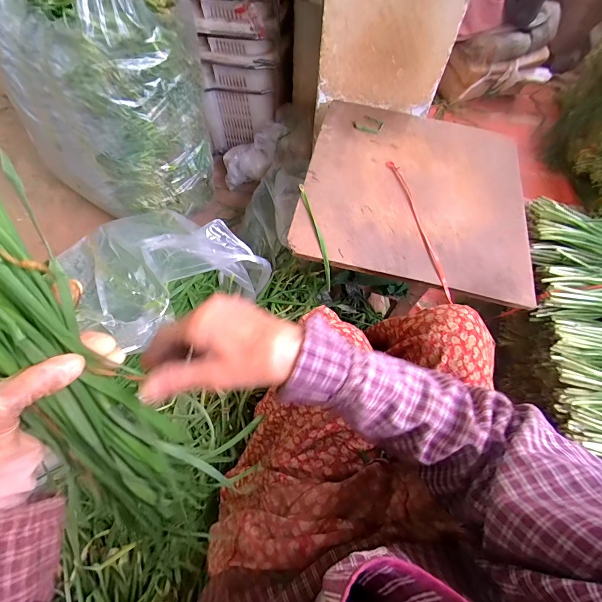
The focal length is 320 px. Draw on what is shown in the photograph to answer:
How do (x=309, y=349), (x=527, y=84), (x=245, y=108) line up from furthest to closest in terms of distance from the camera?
(x=527, y=84), (x=245, y=108), (x=309, y=349)

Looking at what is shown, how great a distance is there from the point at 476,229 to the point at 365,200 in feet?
0.700

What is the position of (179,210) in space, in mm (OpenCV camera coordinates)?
(-365, -273, 963)

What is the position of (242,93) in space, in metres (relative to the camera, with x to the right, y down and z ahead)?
(-0.189, -0.667, 1.030)

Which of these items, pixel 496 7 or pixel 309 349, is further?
pixel 496 7

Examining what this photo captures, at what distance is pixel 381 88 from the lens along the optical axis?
0.747 m

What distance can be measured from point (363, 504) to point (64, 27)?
3.100 ft

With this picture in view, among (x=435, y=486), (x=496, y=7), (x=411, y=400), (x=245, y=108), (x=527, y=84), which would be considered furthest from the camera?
(x=527, y=84)

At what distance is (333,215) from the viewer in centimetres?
58.6

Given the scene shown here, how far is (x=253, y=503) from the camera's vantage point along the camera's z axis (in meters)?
0.412

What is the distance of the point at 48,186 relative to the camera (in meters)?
1.143

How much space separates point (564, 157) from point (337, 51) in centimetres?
146.7

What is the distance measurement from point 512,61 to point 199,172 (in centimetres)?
152.3

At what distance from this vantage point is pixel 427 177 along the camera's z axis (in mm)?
661

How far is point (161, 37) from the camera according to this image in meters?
0.660

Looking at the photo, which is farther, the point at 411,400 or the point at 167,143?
the point at 167,143

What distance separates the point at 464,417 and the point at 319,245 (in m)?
0.357

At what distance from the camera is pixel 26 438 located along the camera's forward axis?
231mm

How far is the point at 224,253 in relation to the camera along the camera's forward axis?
588 mm

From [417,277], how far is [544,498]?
36.3 centimetres

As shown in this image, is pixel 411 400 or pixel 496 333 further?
pixel 496 333

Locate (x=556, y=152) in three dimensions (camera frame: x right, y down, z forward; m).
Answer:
(1.262, -0.731, 1.583)

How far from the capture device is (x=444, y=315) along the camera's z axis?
42.1cm
